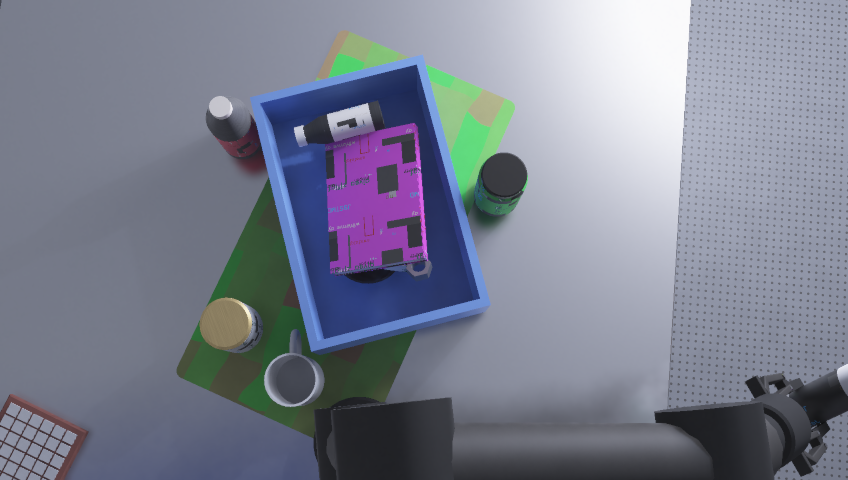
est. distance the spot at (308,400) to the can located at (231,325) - 0.15 m.
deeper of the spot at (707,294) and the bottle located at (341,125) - The spot at (707,294).
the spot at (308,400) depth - 1.38 m.
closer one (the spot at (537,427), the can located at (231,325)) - The spot at (537,427).
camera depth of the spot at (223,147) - 1.49 m.
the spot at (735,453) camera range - 0.87 m.
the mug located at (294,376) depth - 1.47 m.
